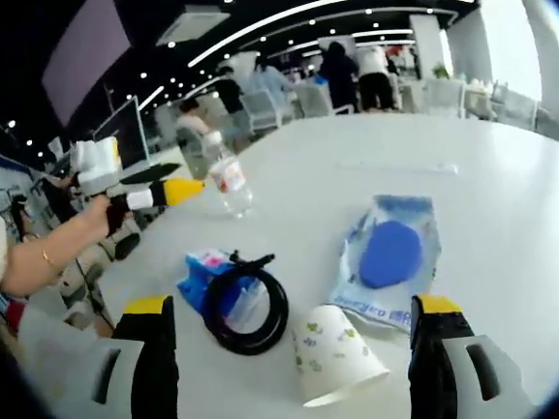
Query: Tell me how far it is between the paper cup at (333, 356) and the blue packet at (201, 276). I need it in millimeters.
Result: about 224 mm
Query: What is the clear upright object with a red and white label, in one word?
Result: Bottle
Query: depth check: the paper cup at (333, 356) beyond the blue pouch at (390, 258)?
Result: nope
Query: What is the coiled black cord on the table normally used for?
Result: A cord like that is normally used to carry power or data between devices.
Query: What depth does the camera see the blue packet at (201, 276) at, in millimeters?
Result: about 279 mm
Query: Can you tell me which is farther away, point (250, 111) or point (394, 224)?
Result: point (250, 111)
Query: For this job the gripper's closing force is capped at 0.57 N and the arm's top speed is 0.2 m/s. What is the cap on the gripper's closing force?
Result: The gripper's closing force is capped at 0.57 N.
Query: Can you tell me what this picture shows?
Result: It shows several small items on a white table in front of a gripper, with a person's arm and another gripper at the left and people and chairs in the background.
